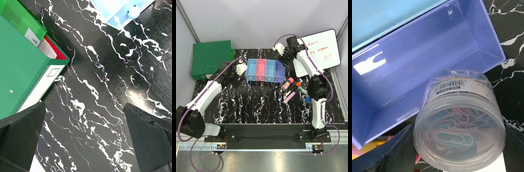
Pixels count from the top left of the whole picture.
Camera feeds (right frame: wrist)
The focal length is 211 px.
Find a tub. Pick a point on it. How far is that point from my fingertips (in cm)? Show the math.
Where the fingertips would meet: at (460, 128), depth ≈ 14.9 cm
Tub: at (459, 125), depth ≈ 13.5 cm
Forward = object depth - fingertip depth = 13.5 - 14.9 = -1.4 cm
Right of the fingertips ≈ 0.0 cm
Down from the fingertips ≈ -0.3 cm
Straight-line distance = √(forward² + right² + down²) = √((-1.4)² + 0.0² + (-0.3)²) = 1.4 cm
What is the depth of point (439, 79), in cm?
14.5
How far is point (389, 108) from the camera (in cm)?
24.6
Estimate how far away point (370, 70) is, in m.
0.245
